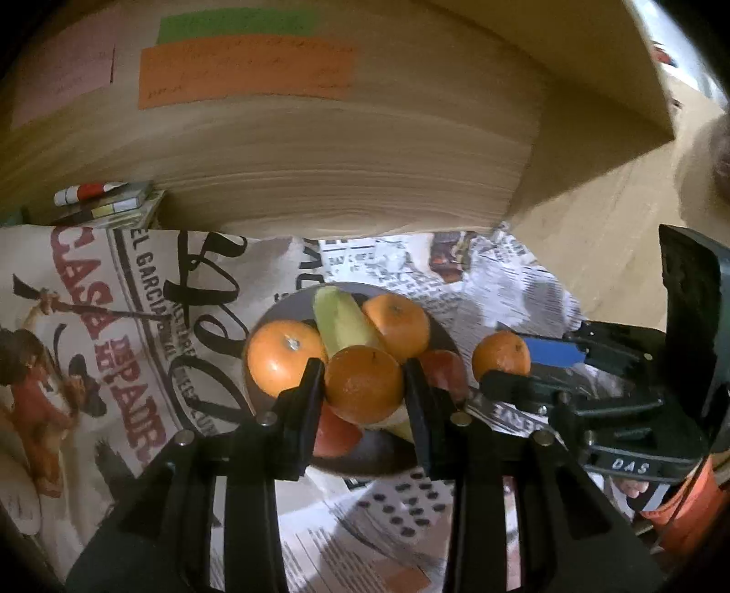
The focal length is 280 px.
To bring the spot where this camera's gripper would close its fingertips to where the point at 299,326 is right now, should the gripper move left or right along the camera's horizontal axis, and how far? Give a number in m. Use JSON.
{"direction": "left", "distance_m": 0.048}

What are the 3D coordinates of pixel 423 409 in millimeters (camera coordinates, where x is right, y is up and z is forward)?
(18, -36, 82)

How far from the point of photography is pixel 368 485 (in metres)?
0.169

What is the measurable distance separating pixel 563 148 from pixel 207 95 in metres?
0.453

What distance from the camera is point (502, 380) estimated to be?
0.419 feet

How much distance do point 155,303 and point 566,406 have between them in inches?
10.09

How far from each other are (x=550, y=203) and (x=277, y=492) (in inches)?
19.04

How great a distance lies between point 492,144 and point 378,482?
1.366ft

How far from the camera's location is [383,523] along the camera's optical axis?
14.7 centimetres

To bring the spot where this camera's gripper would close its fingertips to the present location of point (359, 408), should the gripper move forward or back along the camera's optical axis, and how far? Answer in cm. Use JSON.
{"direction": "back", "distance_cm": 3.3}

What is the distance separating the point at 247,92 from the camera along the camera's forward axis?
18.5 centimetres

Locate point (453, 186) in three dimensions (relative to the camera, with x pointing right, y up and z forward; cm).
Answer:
(12.4, 15.0, 35.7)

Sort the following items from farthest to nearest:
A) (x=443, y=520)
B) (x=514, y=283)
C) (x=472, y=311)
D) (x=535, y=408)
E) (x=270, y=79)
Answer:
1. (x=514, y=283)
2. (x=472, y=311)
3. (x=270, y=79)
4. (x=443, y=520)
5. (x=535, y=408)

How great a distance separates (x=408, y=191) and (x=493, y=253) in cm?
21.6

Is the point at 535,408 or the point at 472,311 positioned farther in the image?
the point at 472,311

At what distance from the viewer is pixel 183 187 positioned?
8.53 inches

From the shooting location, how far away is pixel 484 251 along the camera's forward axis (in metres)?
0.458

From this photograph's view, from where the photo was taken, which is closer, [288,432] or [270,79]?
[288,432]

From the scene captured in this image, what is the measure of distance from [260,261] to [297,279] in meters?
0.058

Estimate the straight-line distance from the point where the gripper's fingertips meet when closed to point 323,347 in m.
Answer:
0.074

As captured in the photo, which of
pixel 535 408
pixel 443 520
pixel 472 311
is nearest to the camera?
pixel 535 408

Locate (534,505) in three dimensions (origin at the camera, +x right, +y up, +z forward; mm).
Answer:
(43, -54, 46)

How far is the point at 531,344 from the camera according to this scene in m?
0.153

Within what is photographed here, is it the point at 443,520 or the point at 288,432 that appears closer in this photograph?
the point at 288,432

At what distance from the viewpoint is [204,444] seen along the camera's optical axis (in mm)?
67

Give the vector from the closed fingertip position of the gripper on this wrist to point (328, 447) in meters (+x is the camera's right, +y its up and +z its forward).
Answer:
(-0.022, -0.060, 0.025)

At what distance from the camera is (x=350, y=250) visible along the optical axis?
351 mm
